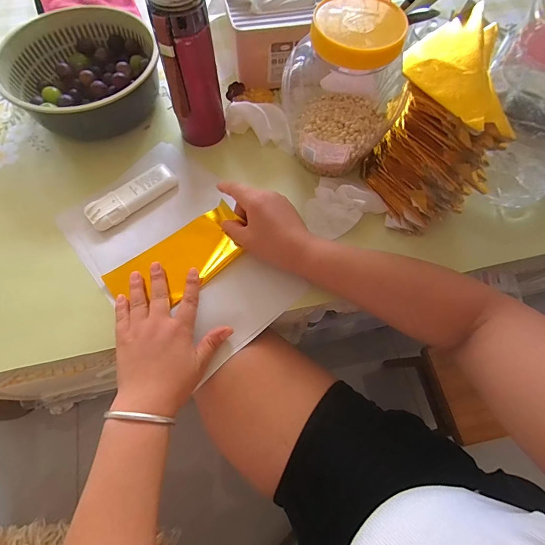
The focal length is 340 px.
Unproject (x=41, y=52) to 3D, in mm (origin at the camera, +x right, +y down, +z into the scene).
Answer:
(-373, -356, 536)

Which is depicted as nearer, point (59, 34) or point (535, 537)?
point (535, 537)

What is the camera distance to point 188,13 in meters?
0.36

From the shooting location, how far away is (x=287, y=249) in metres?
0.38

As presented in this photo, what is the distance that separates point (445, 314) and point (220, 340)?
0.24 m

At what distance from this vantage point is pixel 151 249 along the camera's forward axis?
0.44 m

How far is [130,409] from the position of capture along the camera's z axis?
12.58 inches

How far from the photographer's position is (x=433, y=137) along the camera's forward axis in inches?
15.25

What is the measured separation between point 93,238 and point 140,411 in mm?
243

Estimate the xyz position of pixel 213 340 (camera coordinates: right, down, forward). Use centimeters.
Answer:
(-6.6, 7.6, 38.1)

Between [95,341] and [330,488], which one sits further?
[330,488]

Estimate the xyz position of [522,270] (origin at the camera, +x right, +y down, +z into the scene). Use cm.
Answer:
(36.6, -0.3, 49.7)

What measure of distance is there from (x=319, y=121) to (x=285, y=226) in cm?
18.9

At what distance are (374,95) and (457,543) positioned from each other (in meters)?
0.49

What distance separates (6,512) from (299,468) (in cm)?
65.6

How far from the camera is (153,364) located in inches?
13.45

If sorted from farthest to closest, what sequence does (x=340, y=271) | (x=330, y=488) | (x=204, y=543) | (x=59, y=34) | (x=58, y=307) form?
(x=204, y=543)
(x=59, y=34)
(x=330, y=488)
(x=58, y=307)
(x=340, y=271)

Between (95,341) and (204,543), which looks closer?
(95,341)

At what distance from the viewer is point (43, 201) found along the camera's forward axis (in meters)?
0.48

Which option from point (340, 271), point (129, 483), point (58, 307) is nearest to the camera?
point (129, 483)

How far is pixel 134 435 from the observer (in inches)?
12.03

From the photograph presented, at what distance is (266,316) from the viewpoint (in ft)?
1.34

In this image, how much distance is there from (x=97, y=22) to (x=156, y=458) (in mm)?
645
